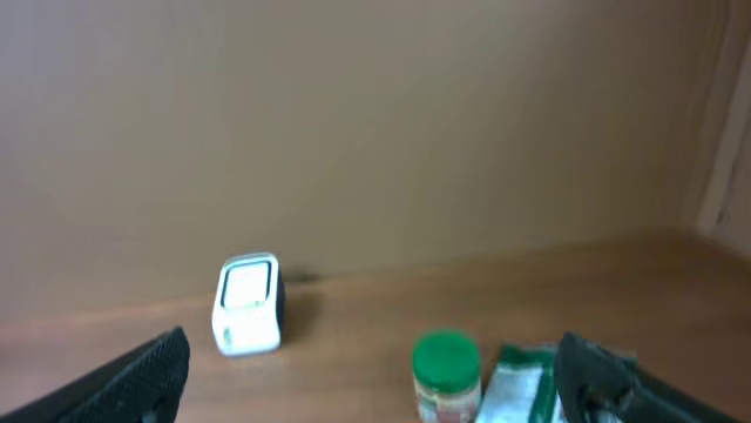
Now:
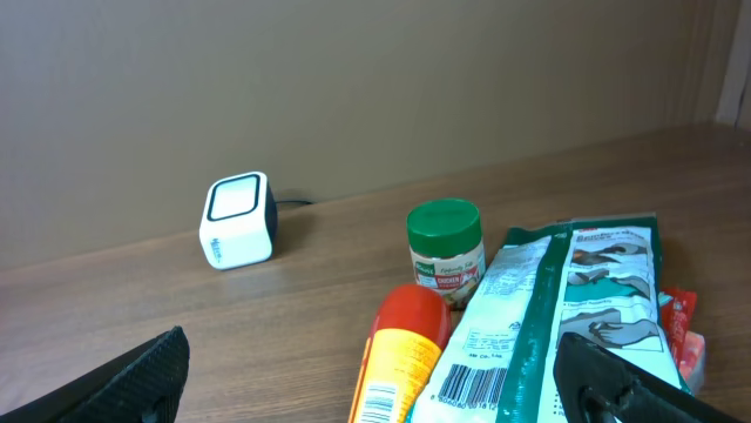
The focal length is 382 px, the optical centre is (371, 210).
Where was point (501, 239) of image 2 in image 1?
[496, 352]
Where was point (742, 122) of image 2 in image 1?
[718, 236]
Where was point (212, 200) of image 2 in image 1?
[225, 285]
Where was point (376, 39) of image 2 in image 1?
[389, 142]
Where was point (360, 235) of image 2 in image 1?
[364, 329]
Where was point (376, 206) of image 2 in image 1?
[378, 292]
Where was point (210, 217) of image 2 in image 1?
[223, 304]
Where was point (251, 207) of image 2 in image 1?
[263, 298]
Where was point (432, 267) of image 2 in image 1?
[434, 404]
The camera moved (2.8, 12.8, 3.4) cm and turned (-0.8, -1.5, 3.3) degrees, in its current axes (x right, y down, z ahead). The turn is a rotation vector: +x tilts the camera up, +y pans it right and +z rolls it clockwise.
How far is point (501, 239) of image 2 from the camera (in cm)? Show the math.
Same point in image 1: (496, 352)
Lens distortion: small
Without the rotation = (496, 352) rotated by (0.8, 1.5, -3.3) degrees = (514, 340)
Parallax in y = 340 - 239 = 101 px
Pixels from centre = 340 - 210 = 130 px
Depth = (focal length * move down - pixels from centre * move ahead) / parallax = (382 * 12.8 - 130 * 3.4) / 101 = (4889.6 - 442) / 101 = 4447.6 / 101 = 44.0 cm
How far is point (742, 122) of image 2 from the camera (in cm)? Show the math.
Same point in image 1: (718, 236)
Lens distortion: small
Without the rotation = (718, 236) rotated by (0.8, 1.5, -3.3) degrees = (737, 210)
Parallax in y = 210 - 122 = 88 px
Pixels from centre = 210 - 210 = 0 px
Depth = (focal length * move down - pixels from centre * move ahead) / parallax = (382 * 12.8 - 0 * 3.4) / 88 = (4889.6 - 0) / 88 = 4889.6 / 88 = 55.6 cm
